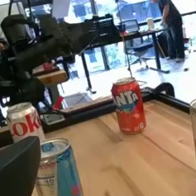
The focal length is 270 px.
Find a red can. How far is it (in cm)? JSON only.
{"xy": [129, 106], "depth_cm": 60.5}
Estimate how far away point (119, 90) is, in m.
0.599
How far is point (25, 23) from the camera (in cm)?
63.7
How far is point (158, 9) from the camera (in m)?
4.432
